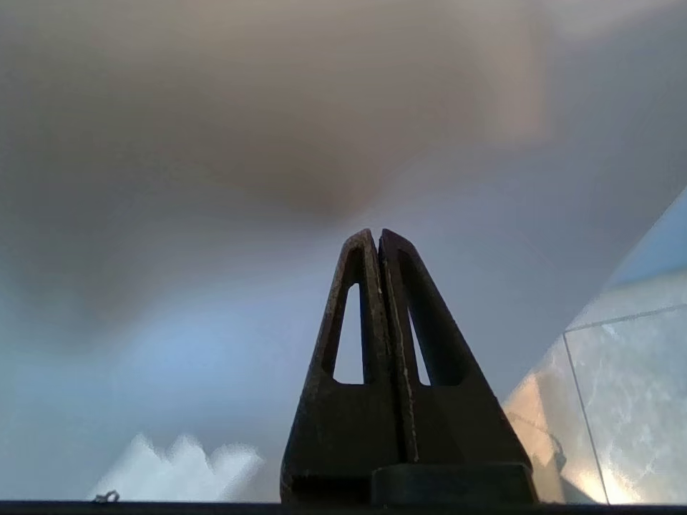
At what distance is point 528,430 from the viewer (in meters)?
1.049

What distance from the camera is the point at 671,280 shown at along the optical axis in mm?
954

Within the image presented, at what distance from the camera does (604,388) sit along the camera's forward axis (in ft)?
3.240

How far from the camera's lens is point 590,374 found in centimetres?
101.2

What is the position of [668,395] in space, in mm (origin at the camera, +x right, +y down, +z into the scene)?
(647, 277, 922)

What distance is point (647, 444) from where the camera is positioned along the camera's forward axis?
35.93 inches

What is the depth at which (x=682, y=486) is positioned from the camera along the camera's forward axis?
0.862 m

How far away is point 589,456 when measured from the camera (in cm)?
96.1

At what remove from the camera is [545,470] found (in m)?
1.001

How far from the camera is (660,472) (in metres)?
0.887

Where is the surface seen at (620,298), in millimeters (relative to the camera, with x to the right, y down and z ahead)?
(611, 91, 1022)
